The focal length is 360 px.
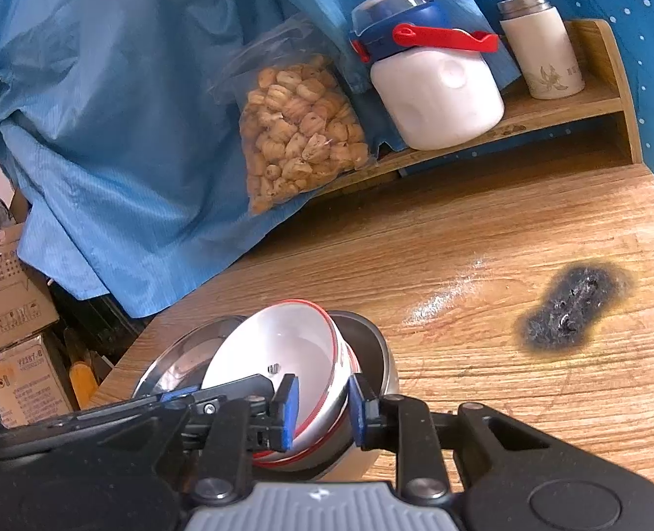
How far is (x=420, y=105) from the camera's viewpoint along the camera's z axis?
29.3 cm

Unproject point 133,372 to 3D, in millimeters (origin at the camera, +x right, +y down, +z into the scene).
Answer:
(-272, 146, 445)

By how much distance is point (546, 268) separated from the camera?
0.736ft

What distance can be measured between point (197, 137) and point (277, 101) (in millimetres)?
189

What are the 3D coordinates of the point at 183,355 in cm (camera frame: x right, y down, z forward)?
(-14.9, 9.2, 35.1)

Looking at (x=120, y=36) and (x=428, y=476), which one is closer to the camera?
(x=428, y=476)

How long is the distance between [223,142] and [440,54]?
0.371 metres

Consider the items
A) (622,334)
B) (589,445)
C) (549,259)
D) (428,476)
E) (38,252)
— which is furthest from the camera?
(38,252)

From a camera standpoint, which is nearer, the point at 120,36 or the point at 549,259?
the point at 549,259

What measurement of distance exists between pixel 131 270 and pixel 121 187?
0.143m

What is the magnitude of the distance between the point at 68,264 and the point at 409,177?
1.762 feet

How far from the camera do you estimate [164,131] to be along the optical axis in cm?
47.1

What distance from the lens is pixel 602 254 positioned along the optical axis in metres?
0.201

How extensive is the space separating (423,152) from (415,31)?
0.428 ft

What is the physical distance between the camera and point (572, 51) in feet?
0.830

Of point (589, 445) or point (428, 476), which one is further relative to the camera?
point (589, 445)

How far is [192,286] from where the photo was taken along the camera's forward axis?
583mm

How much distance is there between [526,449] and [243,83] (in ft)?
1.436

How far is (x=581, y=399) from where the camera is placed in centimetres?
13.9

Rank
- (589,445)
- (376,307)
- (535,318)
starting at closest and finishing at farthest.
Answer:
(589,445) < (535,318) < (376,307)

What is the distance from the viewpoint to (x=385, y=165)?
378 millimetres

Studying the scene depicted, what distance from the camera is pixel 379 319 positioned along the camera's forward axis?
0.281m

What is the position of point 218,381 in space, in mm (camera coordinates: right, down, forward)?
(-57, 61, 179)
